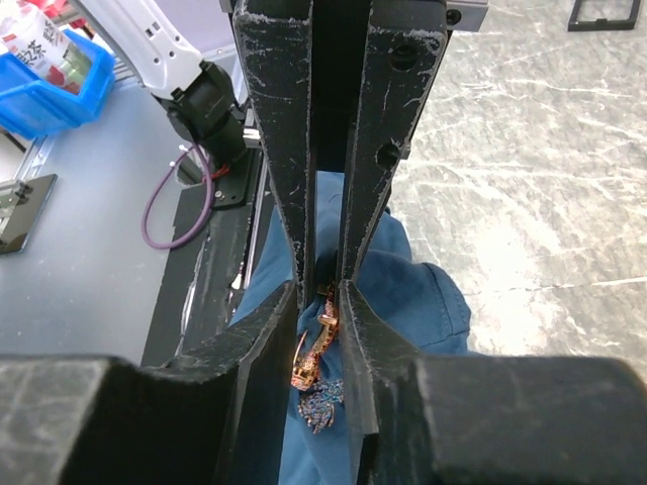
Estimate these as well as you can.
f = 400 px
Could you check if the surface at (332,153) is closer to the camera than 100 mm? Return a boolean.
false
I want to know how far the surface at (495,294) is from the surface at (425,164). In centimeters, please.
17.9 cm
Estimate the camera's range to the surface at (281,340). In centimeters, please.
9.7 cm
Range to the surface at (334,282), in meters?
0.164 m
